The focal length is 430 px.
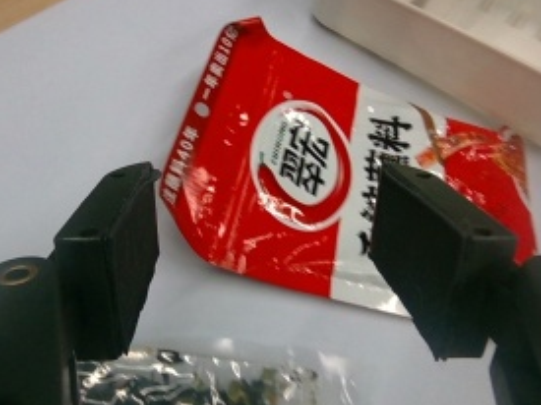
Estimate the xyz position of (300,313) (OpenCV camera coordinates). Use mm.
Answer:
(14, 56, 215)

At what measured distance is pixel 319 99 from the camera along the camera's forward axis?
27.7cm

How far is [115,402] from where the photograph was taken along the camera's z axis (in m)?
0.16

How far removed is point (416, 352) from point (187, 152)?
6.02 inches

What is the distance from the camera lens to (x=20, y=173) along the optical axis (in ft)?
0.74

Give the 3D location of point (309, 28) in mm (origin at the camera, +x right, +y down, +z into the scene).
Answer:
(30, -134, 335)

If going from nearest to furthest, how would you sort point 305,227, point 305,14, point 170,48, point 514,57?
point 305,227 < point 514,57 < point 170,48 < point 305,14

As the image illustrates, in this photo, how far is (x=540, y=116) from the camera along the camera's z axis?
0.28 meters

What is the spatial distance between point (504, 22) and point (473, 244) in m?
0.37

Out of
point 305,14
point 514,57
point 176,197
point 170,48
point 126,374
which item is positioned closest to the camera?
point 126,374

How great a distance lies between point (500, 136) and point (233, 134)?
17.3 centimetres

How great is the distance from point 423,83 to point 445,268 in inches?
10.60

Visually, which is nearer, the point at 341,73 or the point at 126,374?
the point at 126,374

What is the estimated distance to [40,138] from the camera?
240 mm

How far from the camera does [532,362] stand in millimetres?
69

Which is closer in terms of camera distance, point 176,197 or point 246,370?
point 246,370

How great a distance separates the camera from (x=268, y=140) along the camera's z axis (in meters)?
0.25

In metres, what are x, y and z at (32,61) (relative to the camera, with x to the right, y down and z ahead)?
(-0.155, -0.092, 0.269)

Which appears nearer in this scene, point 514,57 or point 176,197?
point 176,197

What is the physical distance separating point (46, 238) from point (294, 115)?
0.514 feet

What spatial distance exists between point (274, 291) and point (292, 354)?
0.108ft

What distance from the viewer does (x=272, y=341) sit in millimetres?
205

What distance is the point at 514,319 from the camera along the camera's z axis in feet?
0.25
